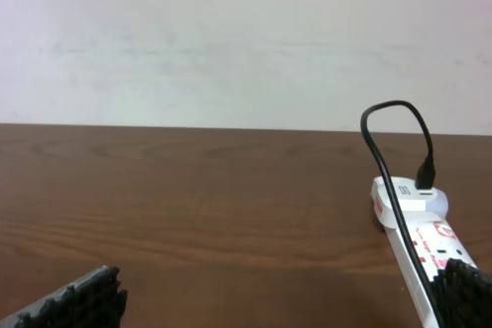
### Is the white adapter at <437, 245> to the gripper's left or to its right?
Right

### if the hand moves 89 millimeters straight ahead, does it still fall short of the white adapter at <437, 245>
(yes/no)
Yes

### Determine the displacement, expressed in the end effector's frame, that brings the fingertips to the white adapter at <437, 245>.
161 millimeters to the right, 117 millimeters down, 185 millimeters forward

